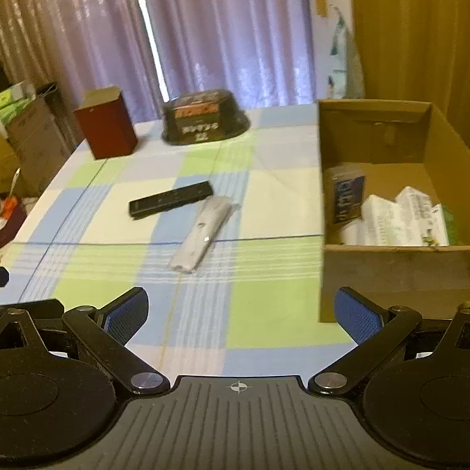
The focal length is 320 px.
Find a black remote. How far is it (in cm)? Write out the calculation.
Pixel: (171, 199)
Endpoints: (128, 212), (212, 187)
Apparent span = sqrt((212 - 128)^2 + (212 - 187)^2) = 88 px
Real span ≈ 15.8 cm
Depth = focal length * real span / apparent span = 320 * 15.8 / 88 = 57.5 cm
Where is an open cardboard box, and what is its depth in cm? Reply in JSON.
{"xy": [373, 277], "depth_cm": 27.2}
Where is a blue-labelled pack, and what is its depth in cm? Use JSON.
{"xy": [344, 193], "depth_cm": 40.8}
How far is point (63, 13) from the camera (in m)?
1.265
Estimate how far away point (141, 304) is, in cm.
11.6
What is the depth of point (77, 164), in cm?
72.8
